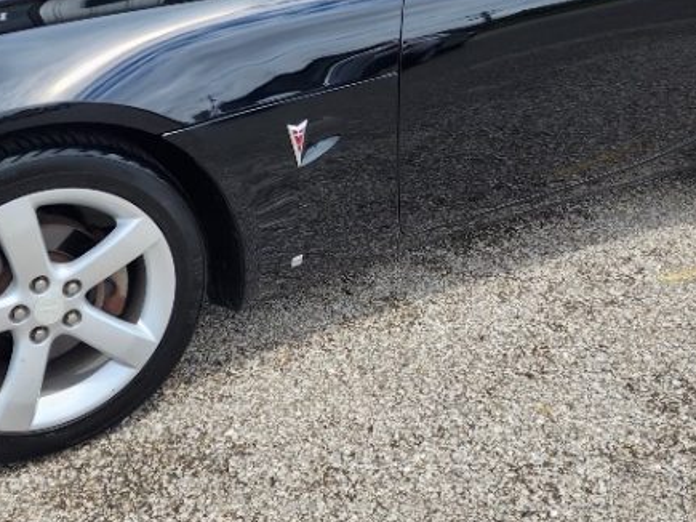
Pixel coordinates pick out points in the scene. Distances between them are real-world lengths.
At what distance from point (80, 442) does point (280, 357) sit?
1.85ft

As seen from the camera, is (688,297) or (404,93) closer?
(404,93)

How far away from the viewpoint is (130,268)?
2.41 meters

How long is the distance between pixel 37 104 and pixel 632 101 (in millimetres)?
1630

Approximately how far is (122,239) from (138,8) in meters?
0.49

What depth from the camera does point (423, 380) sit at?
2.70 meters

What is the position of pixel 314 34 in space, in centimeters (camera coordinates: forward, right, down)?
(238, -7, -50)

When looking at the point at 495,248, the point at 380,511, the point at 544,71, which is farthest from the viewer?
the point at 495,248

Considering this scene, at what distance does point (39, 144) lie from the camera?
2.16 m

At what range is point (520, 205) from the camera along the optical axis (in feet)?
9.54

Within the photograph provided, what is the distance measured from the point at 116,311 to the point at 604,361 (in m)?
1.21

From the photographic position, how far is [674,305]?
302cm

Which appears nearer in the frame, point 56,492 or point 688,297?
point 56,492

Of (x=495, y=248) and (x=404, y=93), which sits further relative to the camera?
(x=495, y=248)

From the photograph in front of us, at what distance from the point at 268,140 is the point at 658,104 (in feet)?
4.04

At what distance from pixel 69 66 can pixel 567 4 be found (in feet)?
4.14

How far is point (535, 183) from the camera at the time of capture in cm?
289

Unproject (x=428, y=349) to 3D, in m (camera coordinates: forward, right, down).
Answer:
(2.82, 0.20, 0.22)

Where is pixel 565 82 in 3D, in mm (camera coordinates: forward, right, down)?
(2779, 562, -461)

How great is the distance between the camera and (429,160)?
2645 mm

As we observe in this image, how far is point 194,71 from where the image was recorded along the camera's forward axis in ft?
7.43

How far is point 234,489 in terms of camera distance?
7.70 feet

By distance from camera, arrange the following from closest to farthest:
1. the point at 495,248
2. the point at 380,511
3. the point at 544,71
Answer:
the point at 380,511
the point at 544,71
the point at 495,248
